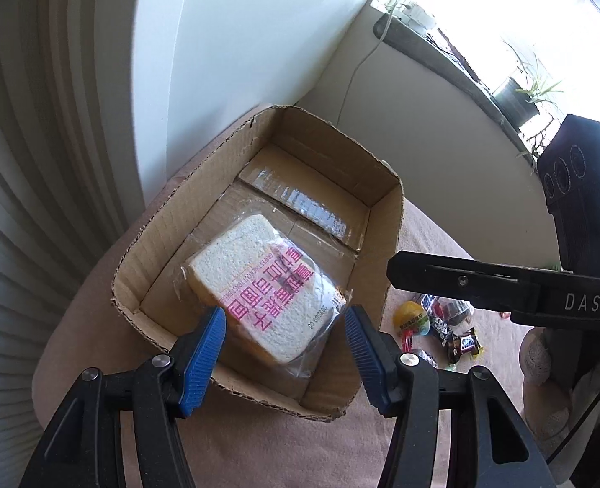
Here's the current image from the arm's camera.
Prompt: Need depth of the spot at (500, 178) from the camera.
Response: around 611 millimetres

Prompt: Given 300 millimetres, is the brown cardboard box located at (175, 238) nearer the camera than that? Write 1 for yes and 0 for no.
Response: 1

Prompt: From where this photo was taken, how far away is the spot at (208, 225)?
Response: around 218 millimetres

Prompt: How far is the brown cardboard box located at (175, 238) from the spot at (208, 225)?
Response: around 41 millimetres

